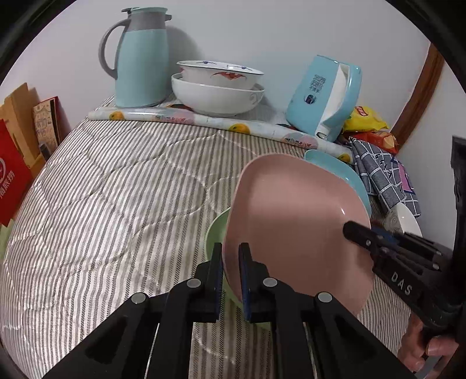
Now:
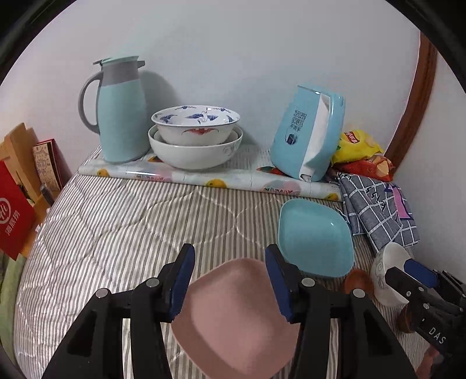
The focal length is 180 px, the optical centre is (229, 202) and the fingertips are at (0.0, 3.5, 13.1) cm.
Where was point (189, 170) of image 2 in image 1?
[211, 114]
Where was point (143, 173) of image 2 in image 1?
[162, 114]
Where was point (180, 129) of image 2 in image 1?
[210, 71]
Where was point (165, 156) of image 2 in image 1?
[191, 96]
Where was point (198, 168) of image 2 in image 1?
[222, 113]
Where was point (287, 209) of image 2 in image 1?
[308, 157]
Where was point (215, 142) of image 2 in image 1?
[242, 90]
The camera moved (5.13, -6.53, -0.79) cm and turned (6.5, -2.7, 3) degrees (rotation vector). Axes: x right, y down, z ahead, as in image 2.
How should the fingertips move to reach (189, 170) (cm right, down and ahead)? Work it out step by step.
In image 1: (211, 114)
Lens distortion: too large to triangulate
Depth ≈ 32.9 cm
Right of the camera ≈ -7.7 cm
Down from the camera ≈ -6.1 cm
Offset = (right, down, depth) − fingertips = (-7.7, -6.1, 32.9) − (0.0, 3.5, 13.1) = (-7.7, -9.6, 19.8) cm
Would closing now pinch that exact spot? no
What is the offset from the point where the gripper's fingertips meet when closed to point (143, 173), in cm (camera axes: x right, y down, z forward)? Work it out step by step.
In image 1: (162, 114)
Lens distortion: too large to triangulate
Depth ≈ 31.2 cm
Right of the camera ≈ -16.6 cm
Down from the camera ≈ -5.6 cm
Offset = (right, down, depth) − fingertips = (-16.6, -5.6, 31.2) − (0.0, 3.5, 13.1) = (-16.6, -9.1, 18.1) cm
Would closing now pinch that exact spot? no
